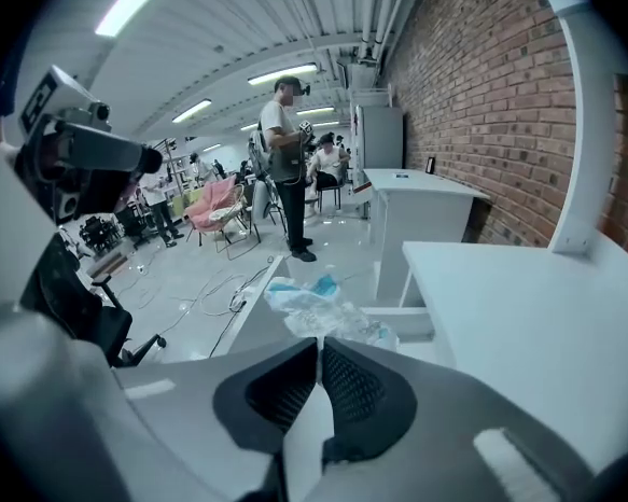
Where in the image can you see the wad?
(319, 309)

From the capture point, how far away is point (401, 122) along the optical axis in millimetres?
1509

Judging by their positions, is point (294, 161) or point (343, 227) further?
point (343, 227)

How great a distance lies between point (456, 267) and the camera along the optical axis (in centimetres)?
16.4

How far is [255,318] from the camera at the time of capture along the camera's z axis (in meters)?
0.187

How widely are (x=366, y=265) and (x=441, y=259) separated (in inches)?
47.44

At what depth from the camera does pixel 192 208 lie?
1977 mm

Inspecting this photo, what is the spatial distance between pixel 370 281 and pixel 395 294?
0.764ft

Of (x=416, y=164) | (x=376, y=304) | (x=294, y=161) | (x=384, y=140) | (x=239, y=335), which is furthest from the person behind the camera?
(x=384, y=140)

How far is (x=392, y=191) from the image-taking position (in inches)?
26.85

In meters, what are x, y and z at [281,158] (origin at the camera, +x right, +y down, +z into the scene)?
(-0.247, -0.700, 1.142)

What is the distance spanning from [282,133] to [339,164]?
153.9 centimetres

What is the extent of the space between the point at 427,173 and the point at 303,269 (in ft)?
4.493

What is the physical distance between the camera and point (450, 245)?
206 millimetres

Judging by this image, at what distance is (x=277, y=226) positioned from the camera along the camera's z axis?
2412mm

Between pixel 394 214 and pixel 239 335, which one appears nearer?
pixel 239 335

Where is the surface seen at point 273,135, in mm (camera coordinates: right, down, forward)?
(-279, -781, 958)

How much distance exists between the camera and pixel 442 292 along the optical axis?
137mm
